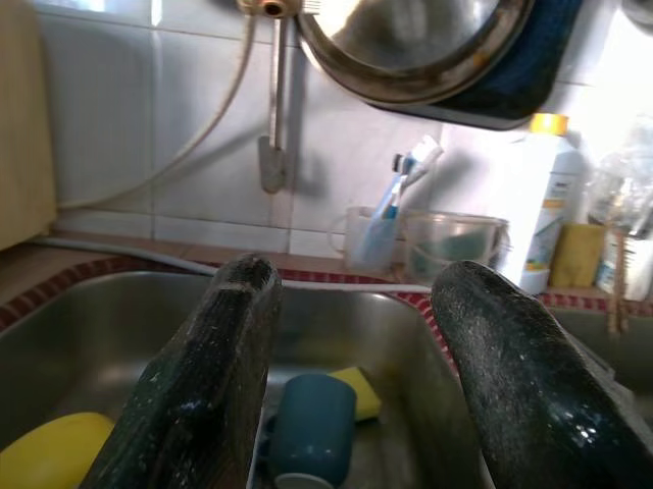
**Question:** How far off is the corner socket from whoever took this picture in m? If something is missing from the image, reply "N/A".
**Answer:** N/A

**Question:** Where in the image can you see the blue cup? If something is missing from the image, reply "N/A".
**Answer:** (313,431)

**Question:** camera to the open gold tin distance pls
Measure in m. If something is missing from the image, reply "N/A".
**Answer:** N/A

